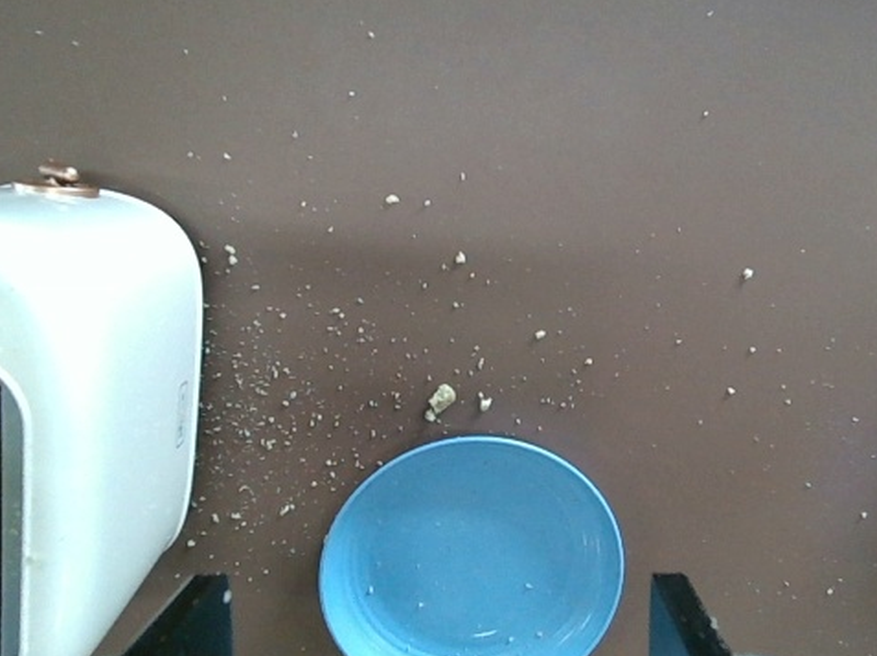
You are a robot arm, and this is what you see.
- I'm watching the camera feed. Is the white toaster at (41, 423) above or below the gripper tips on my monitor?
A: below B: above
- B
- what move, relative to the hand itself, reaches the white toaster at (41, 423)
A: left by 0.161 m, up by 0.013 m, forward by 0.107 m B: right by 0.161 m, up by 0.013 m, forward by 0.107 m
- A
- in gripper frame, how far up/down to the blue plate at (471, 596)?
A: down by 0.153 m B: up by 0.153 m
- A
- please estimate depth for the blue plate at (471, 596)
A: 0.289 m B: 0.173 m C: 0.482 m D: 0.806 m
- C
